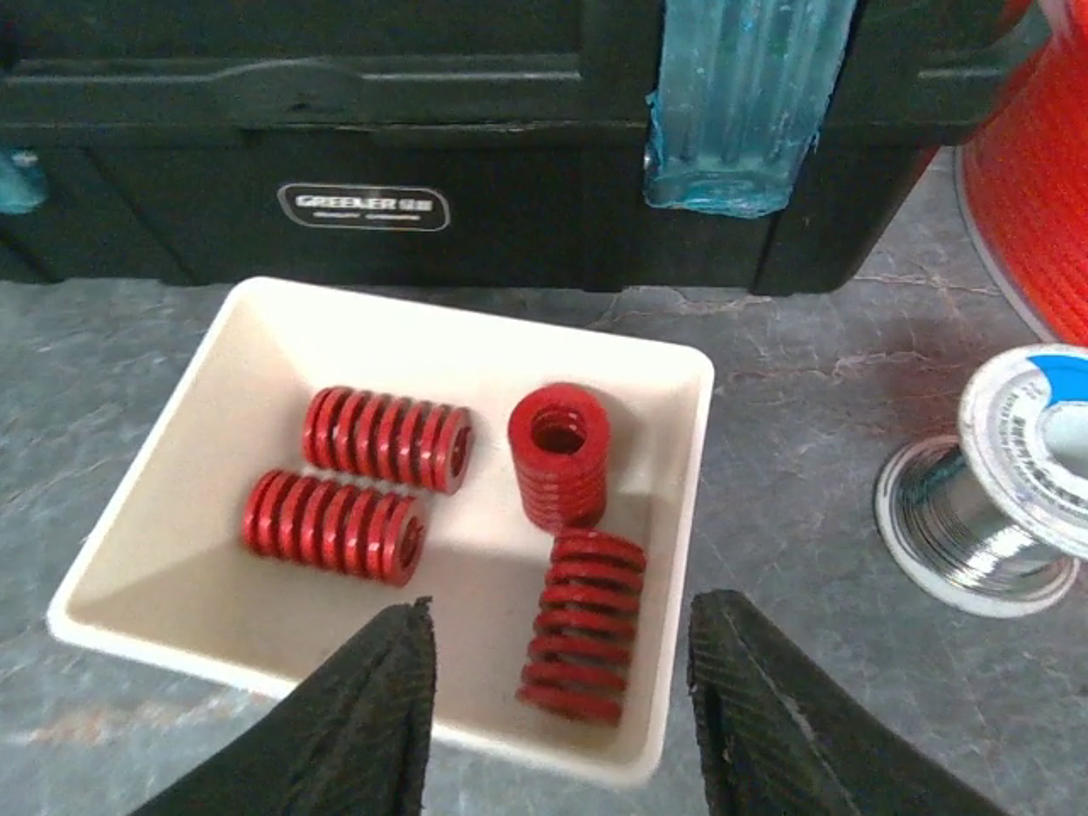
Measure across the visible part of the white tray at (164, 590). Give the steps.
Real size: about 14.1 cm
Opposite edges: (150, 437), (685, 576)
Size in the image = sqrt((685 - 150)^2 + (576 - 437)^2) = 553 px
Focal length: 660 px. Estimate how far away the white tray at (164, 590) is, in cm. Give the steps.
Distance from the camera = focal length * real size / size in the image = 660 * 14.1 / 553 = 16.8 cm
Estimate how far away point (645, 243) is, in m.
0.246
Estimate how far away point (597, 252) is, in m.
0.252
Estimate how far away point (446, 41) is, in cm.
17.7
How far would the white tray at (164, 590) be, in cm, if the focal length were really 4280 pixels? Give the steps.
Distance from the camera = focal length * real size / size in the image = 4280 * 14.1 / 553 = 109.1 cm
